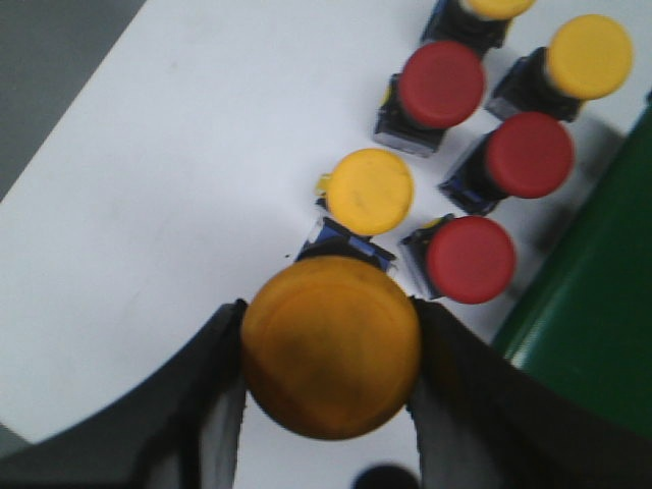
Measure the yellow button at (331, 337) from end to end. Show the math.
Actual size ≈ 3.9 cm
Opposite edges: (331, 256), (331, 438)
Apparent size = 438 − 256 = 182 px
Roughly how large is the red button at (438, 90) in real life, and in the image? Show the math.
Actual size ≈ 4.0 cm
Opposite edges: (422, 124), (461, 45)
Apparent size = √((461 − 422)² + (124 − 45)²) = 88 px
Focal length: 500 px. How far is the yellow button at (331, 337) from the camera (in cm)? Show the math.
Distance from the camera = focal length × actual size / apparent size = 500 × 3.9 / 182 = 10.7 cm
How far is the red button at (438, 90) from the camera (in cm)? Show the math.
Distance from the camera = focal length × actual size / apparent size = 500 × 4.0 / 88 = 22.7 cm
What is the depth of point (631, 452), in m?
0.06
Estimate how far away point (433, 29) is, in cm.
26.1
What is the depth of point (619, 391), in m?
0.23
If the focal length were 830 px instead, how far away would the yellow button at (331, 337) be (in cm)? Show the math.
Distance from the camera = focal length × actual size / apparent size = 830 × 3.9 / 182 = 17.8 cm
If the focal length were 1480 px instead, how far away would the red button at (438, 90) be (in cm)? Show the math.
Distance from the camera = focal length × actual size / apparent size = 1480 × 4.0 / 88 = 67.3 cm
